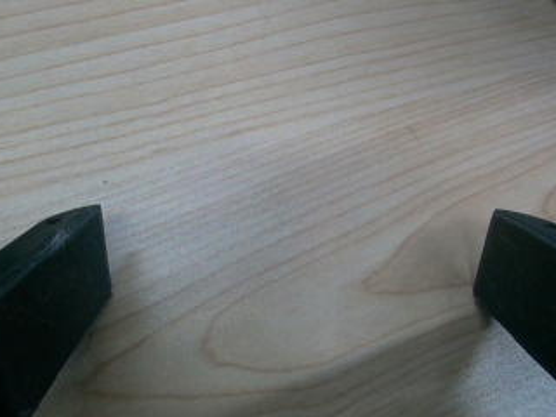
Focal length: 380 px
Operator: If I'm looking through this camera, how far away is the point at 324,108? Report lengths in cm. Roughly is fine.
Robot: 12 cm
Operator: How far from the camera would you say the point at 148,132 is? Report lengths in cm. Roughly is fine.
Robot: 11 cm
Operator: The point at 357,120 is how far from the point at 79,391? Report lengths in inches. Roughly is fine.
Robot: 4 in
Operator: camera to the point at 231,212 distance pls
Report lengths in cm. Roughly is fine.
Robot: 10 cm
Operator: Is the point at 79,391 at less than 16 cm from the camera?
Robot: Yes
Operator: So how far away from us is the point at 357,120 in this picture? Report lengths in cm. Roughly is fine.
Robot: 12 cm
